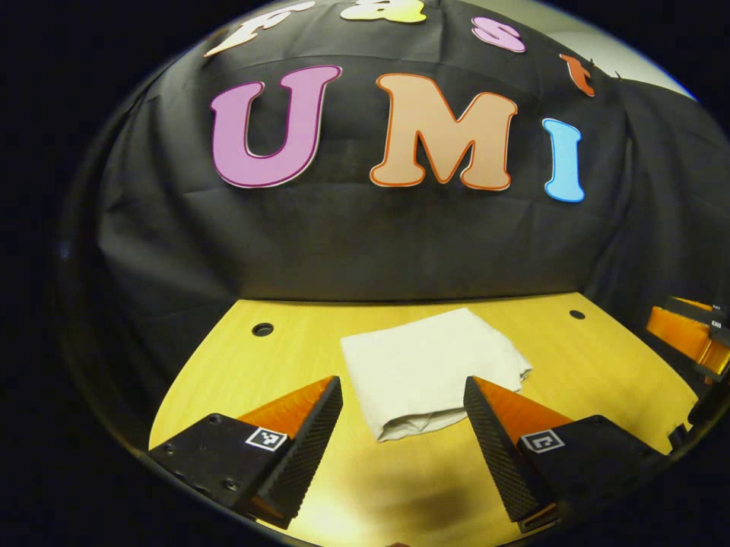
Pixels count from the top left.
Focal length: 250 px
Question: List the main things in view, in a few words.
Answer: Folded white cloth, yellow table, black curtain, colourful letters, gripper fingers

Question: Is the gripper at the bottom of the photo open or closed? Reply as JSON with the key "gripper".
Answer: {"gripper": "open"}

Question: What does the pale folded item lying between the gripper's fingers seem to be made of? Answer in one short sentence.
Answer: It seems to be made of fabric.

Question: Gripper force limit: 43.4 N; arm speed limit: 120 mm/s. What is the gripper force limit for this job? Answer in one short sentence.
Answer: The gripper force limit is 43.4 N.

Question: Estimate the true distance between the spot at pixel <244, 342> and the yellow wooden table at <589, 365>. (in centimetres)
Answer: I'd say 72.0 centimetres.

